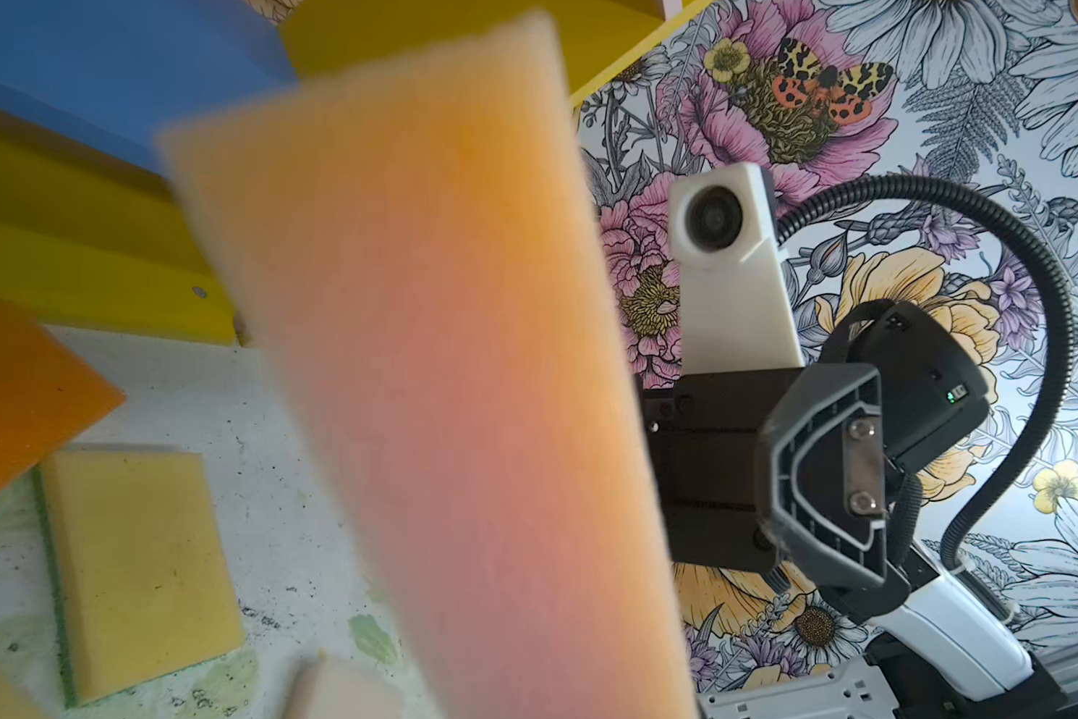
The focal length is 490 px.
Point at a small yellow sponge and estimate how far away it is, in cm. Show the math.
Pixel: (150, 612)
Opposite edges: (126, 452), (161, 674)
Apparent size = √((161 - 126)² + (674 - 452)²) = 225 px
Physical size ≈ 11.5 cm
Depth = focal length · physical size / apparent size = 490 · 11.5 / 225 = 25.0 cm
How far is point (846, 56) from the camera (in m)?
0.675
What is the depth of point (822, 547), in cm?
12.9
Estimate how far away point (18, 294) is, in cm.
27.2
